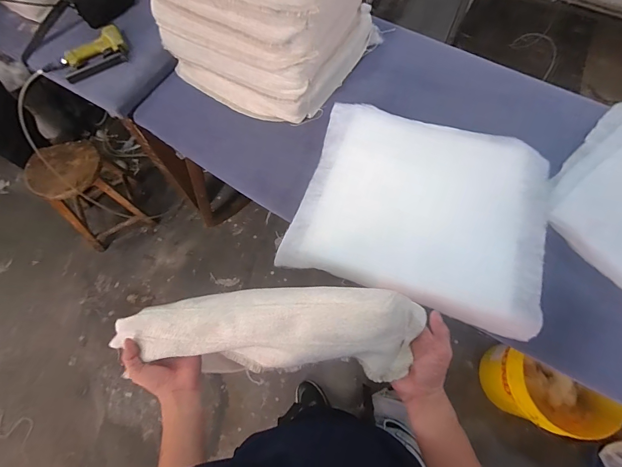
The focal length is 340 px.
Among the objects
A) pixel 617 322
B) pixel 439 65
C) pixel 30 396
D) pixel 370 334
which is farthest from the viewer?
pixel 30 396

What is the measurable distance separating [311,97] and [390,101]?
24.1cm

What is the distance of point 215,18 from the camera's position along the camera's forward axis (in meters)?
0.814

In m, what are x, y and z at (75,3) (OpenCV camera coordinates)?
(-0.690, -0.674, 1.011)

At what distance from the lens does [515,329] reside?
719mm

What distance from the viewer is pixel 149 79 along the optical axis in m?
1.028

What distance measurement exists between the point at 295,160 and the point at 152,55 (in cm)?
54.6

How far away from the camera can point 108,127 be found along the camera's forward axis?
176.5 cm

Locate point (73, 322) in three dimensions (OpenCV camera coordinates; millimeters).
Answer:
(-985, 369, 1432)

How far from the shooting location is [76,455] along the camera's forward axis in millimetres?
1287

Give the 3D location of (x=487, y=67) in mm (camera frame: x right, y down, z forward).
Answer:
(524, -491, 1023)

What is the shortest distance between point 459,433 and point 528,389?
82.7 centimetres

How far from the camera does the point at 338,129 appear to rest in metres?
0.867

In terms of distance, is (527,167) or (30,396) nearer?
(527,167)

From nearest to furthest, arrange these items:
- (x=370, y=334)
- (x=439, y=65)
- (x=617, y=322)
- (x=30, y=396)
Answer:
(x=370, y=334) < (x=617, y=322) < (x=439, y=65) < (x=30, y=396)

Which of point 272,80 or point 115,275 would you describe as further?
point 115,275

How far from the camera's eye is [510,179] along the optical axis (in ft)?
2.587

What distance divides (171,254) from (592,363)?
150.4 centimetres

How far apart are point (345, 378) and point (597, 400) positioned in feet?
2.723

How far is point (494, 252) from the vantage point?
2.480 feet

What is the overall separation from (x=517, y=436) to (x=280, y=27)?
1.575 metres

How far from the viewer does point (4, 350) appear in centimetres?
141.6

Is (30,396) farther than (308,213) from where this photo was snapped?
Yes
